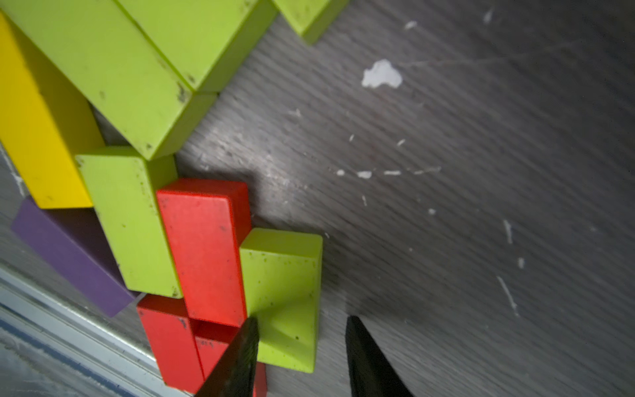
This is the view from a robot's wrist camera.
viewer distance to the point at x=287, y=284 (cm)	8.3
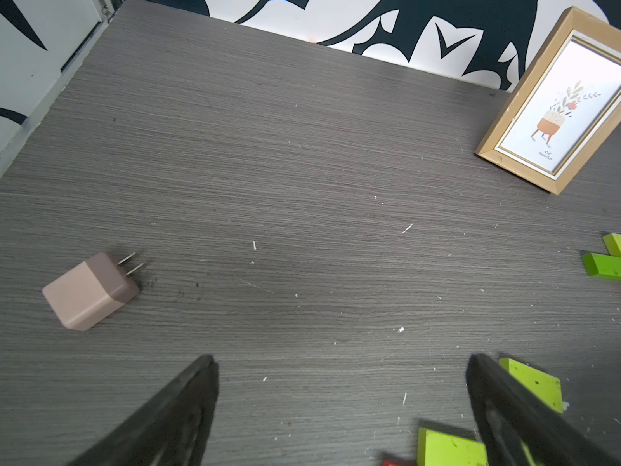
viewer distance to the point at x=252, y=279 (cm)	27.0
